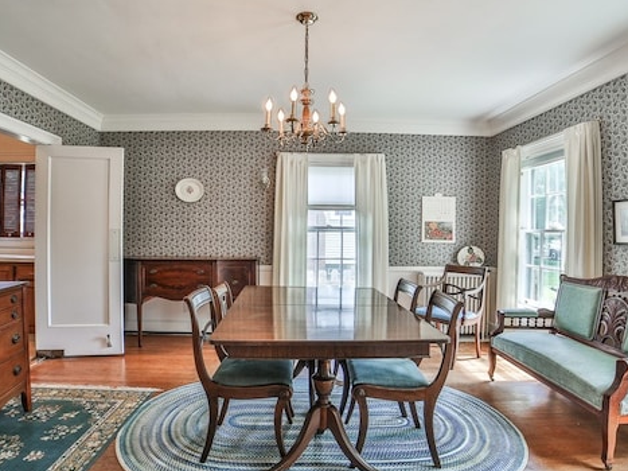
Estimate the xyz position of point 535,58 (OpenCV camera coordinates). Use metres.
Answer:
(1.73, -1.38, 2.96)

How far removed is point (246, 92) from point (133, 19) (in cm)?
135

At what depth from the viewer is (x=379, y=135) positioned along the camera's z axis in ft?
15.1

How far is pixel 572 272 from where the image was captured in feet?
10.4

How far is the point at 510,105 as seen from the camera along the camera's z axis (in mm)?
3939

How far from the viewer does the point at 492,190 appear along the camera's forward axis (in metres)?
4.56

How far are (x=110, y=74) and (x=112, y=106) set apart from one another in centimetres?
98

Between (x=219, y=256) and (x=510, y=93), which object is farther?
(x=219, y=256)

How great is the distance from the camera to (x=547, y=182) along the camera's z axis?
3811 mm

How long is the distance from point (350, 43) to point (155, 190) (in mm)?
2933

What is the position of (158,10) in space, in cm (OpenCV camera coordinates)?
(-96, -138, 231)

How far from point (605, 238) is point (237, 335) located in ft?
9.85

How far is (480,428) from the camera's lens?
95.8 inches

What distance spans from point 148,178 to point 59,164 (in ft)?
3.24

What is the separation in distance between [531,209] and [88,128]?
16.4ft

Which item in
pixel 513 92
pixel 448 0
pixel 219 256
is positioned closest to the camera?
pixel 448 0

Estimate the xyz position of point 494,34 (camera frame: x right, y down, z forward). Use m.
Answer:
(1.23, -1.38, 2.60)

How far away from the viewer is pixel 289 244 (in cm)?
441

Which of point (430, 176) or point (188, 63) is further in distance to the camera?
point (430, 176)

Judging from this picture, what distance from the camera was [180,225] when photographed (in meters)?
4.51

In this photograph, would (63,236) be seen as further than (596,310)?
Yes

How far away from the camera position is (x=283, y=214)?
174 inches

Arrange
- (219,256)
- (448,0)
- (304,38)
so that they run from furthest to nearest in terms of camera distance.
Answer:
(219,256) > (304,38) > (448,0)
